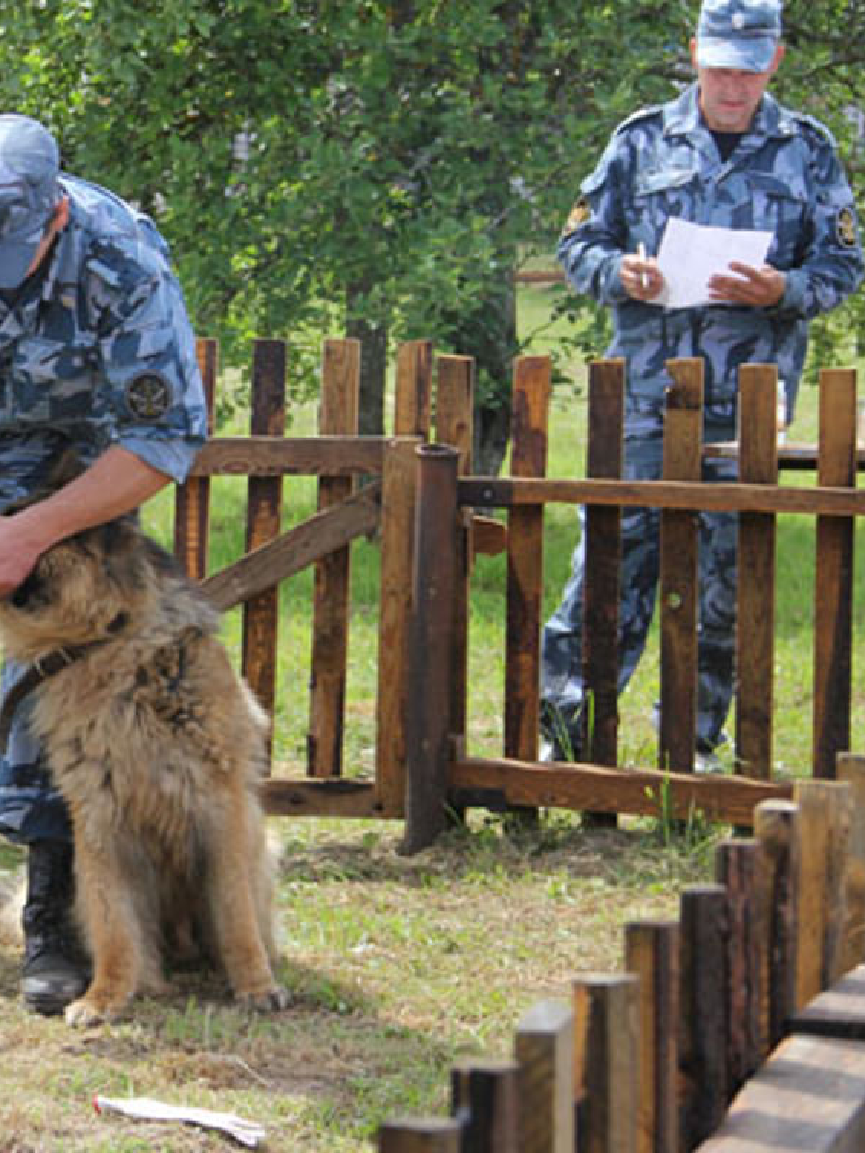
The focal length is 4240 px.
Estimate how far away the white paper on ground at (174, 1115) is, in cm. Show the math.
Endpoints: (96, 1096), (267, 1137)
Actual span ≈ 30.7 cm
Span in pixels = √((267 - 96)² + (1137 - 1096)²) = 176 px
Distance from the camera = focal length · actual span / span in pixels = 4240 · 30.7 / 176 = 739.6 cm
